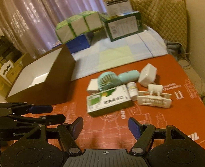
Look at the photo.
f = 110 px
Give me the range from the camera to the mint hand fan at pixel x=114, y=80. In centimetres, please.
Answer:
approx. 27.9 centimetres
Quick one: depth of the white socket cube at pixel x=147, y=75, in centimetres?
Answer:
approx. 24.5 centimetres
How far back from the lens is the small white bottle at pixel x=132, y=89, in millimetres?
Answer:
approx. 259 millimetres
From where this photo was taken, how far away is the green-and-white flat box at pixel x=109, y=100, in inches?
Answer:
approx. 9.9 inches
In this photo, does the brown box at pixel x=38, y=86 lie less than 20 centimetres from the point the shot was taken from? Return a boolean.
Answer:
false
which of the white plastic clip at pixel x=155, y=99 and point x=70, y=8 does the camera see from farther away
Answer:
point x=70, y=8
